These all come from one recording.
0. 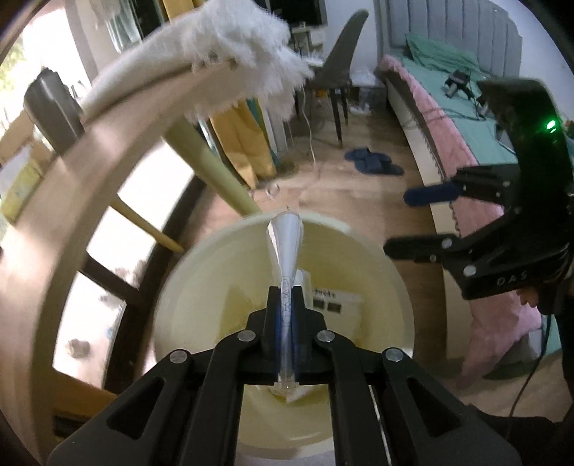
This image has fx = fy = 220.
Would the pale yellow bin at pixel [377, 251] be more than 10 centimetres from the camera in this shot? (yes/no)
yes
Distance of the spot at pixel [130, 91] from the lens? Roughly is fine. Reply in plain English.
Estimated at 25 centimetres.
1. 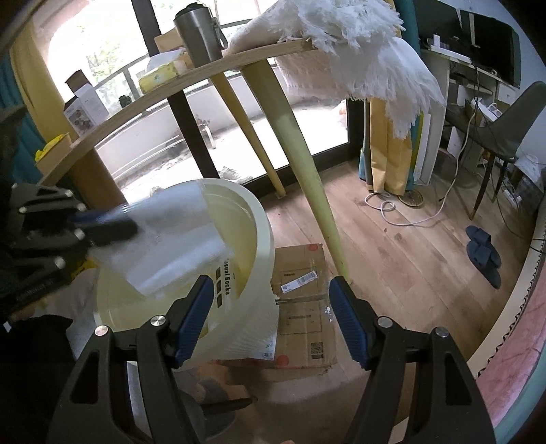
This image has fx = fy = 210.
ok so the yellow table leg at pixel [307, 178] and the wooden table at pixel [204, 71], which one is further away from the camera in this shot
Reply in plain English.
The farther one is the yellow table leg.
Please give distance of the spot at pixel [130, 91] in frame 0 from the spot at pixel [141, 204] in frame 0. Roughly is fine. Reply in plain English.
About 99 centimetres.
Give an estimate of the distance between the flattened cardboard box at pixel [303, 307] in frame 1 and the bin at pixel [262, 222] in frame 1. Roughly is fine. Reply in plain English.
Somewhere around 24 centimetres.
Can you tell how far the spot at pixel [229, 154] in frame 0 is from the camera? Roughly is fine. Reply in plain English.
99 centimetres.
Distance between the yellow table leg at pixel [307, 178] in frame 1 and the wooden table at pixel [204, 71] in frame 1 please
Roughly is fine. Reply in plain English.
Looks like 27 centimetres.
